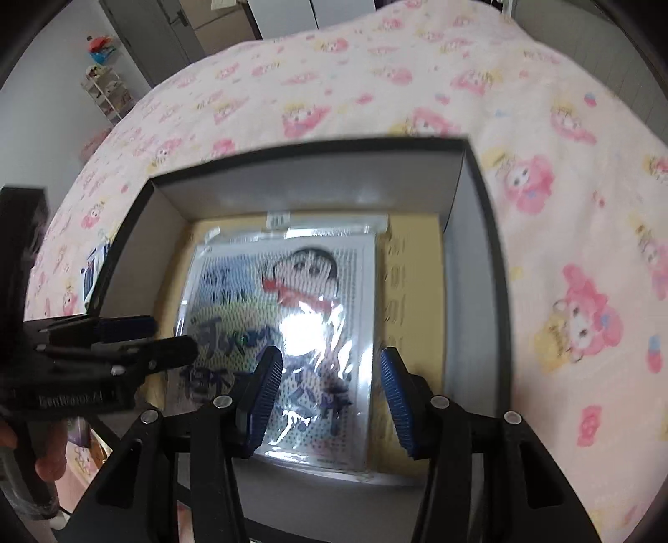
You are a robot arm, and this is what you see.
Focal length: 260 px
depth order the point at (504,112) vs the point at (322,260) - farther: the point at (504,112)
the point at (459,171) or the point at (218,478) farther away: the point at (459,171)
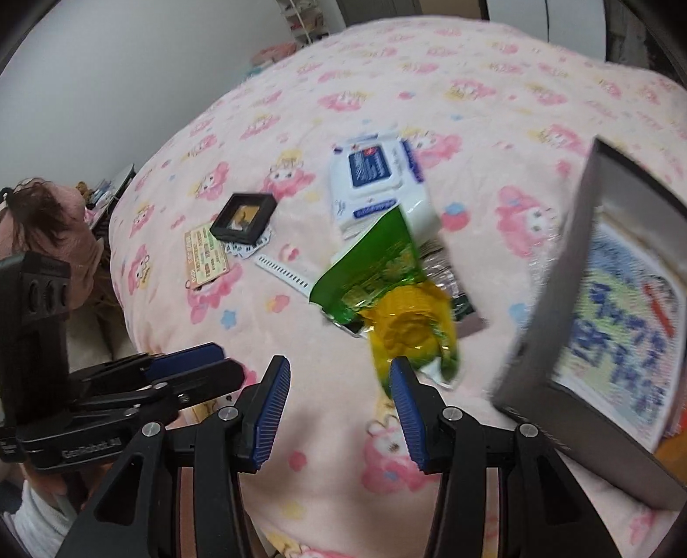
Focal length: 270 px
depth order the point at (542,304) vs the point at (352,162) - farther: the point at (352,162)
the point at (250,438) or the point at (376,148) farther away: the point at (376,148)
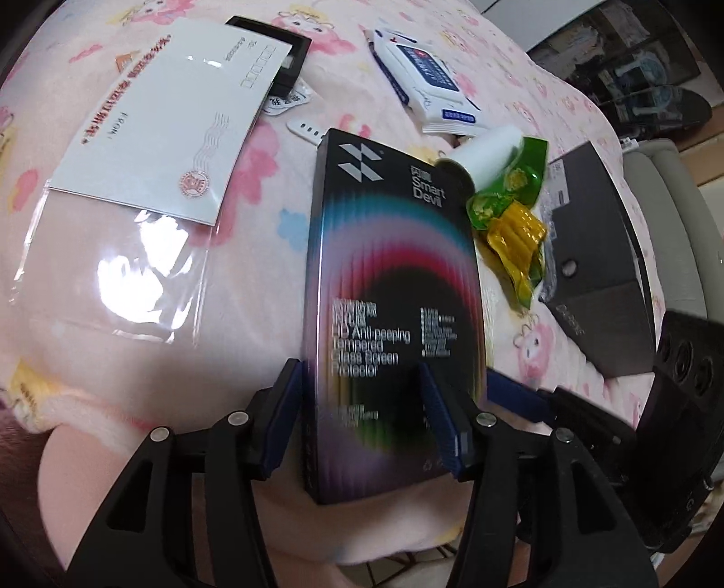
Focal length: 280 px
depth order the point at (476,192) vs the point at (529,90) - farther: the point at (529,90)
the point at (255,239) or the point at (453,143) farther away: the point at (453,143)
